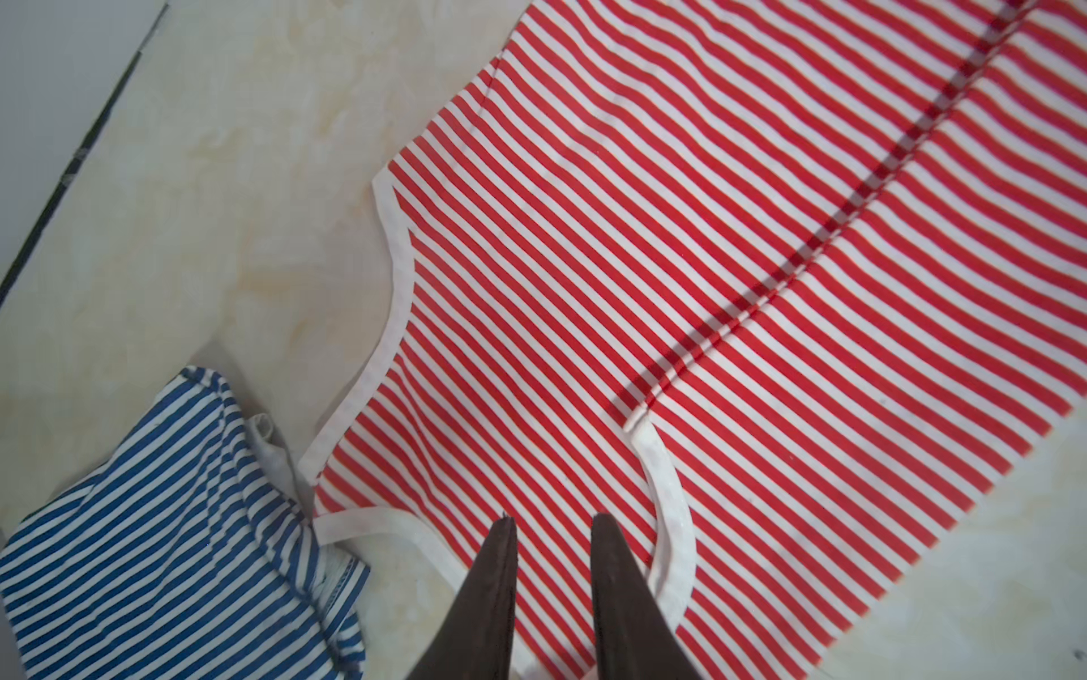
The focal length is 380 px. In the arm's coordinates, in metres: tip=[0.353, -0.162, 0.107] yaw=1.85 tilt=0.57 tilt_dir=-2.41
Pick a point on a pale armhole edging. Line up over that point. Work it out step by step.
Pale armhole edging: at (352, 522)
Where the gripper would land: (597, 446)
Offset right in the image ~ -0.145 m
Offset up in the image ~ -0.050 m
Image right, in the arm's axes = (cos(yaw), sin(yaw)) = (cos(1.85), sin(1.85)) = (-0.276, 0.961)
Image up, in the arm's axes = (-sin(yaw), cos(yaw)) = (-0.961, -0.276)
Move = offset right * image right + offset up * image up = -0.145 * (-0.276, 0.961) + (-0.050) * (-0.961, -0.276) = (0.088, -0.126) m
Target = tip + move = (0.353, -0.162) + (0.088, -0.126) = (0.441, -0.288) m
Distance to move = sqrt(0.088**2 + (-0.126)**2) = 0.154 m
Lined up to begin with (within 0.02 m)? 0.154 >= 0.02, so no
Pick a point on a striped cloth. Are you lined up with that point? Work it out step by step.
Striped cloth: at (167, 572)
Where the gripper would land: (597, 446)
Offset right in the image ~ -0.253 m
Offset up in the image ~ -0.077 m
Image right, in the arm's axes = (cos(yaw), sin(yaw)) = (cos(1.85), sin(1.85)) = (-0.276, 0.961)
Image up, in the arm's axes = (-sin(yaw), cos(yaw)) = (-0.961, -0.276)
Move = offset right * image right + offset up * image up = -0.253 * (-0.276, 0.961) + (-0.077) * (-0.961, -0.276) = (0.144, -0.222) m
Target = tip + move = (0.353, -0.162) + (0.144, -0.222) = (0.497, -0.384) m
Distance to move = sqrt(0.144**2 + (-0.222)**2) = 0.265 m
Lined up (within 0.02 m)? 0.265 >= 0.02, so no
